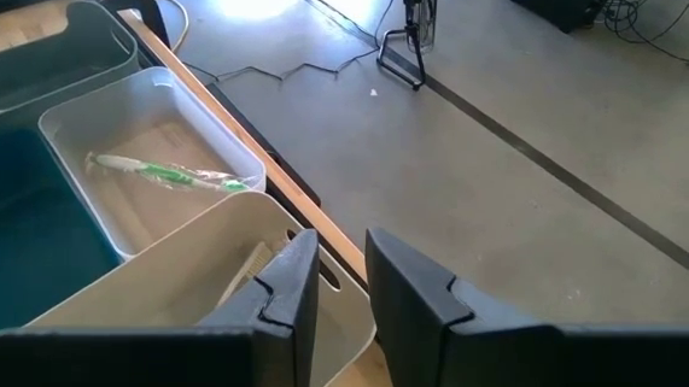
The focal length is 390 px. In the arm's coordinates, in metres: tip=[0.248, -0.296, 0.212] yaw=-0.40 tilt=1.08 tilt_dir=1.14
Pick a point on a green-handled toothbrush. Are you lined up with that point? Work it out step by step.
Green-handled toothbrush: pixel (168, 174)
Where the gripper would land if it went straight down: below the image
Offset right in the image ≈ -0.135 m
Offset up in the image ≈ 0.178 m
Image right, in the arm's axes = (cos(yaw), sin(yaw)) = (cos(-0.40), sin(-0.40)) = (0.921, -0.389)
Image up, in the arm's axes = (-sin(yaw), cos(yaw)) = (0.389, 0.921)
Move = offset right · image right + offset up · image up = -0.135 · (0.921, -0.389) + 0.178 · (0.389, 0.921) = (-0.055, 0.216) m
New position = tip + move = (0.248, -0.296) + (-0.055, 0.216) = (0.193, -0.080) m
Distance to move = √((-0.055)² + 0.216²) = 0.223 m
Lined up (within 0.02 m)? 0.223 ≥ 0.02, so no
